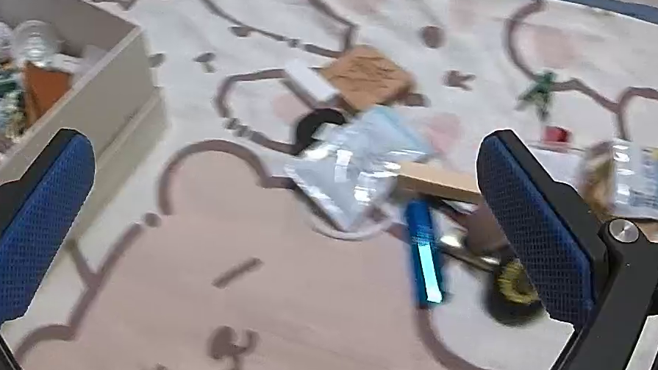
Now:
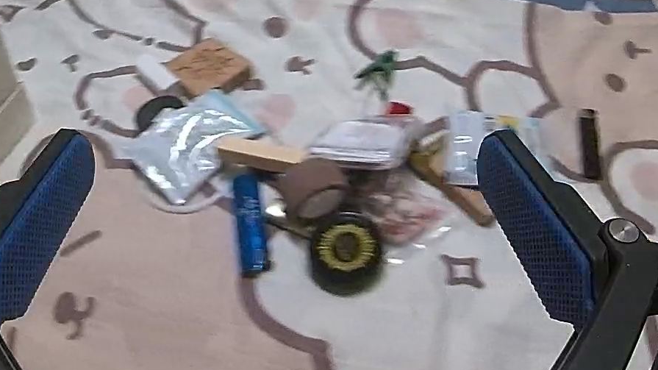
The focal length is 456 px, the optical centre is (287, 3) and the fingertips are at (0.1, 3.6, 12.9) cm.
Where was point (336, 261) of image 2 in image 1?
[516, 294]
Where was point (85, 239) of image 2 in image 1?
[243, 267]
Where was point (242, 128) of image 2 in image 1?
[412, 149]
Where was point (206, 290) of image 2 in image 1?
[379, 322]
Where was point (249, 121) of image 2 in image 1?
[416, 141]
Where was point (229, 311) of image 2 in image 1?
[404, 344]
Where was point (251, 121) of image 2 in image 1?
[418, 142]
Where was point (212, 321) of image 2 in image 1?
[386, 355]
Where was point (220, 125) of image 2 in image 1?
[390, 145]
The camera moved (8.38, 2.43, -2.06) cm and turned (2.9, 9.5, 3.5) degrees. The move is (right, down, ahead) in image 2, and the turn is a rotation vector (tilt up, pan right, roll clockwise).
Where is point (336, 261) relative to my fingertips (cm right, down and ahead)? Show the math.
In image 1: (516, 294)
Lens distortion: too large to triangulate
Depth: about 24.1 cm
Right of the camera: about 3.0 cm
Down from the camera: about 15.5 cm
From the fingertips = (right, down, depth) - fingertips = (3.0, 15.5, 24.1) - (0.1, 3.6, 12.9) = (2.9, 11.9, 11.2) cm
Would closing now pinch that exact spot? no
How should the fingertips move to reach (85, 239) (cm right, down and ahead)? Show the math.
In image 1: (243, 267)
Lens distortion: too large to triangulate
Depth: about 27.5 cm
Right of the camera: about -14.7 cm
Down from the camera: about 17.1 cm
From the fingertips = (right, down, depth) - fingertips = (-14.7, 17.1, 27.5) - (0.1, 3.6, 12.9) = (-14.8, 13.5, 14.6) cm
Would closing now pinch that exact spot? no
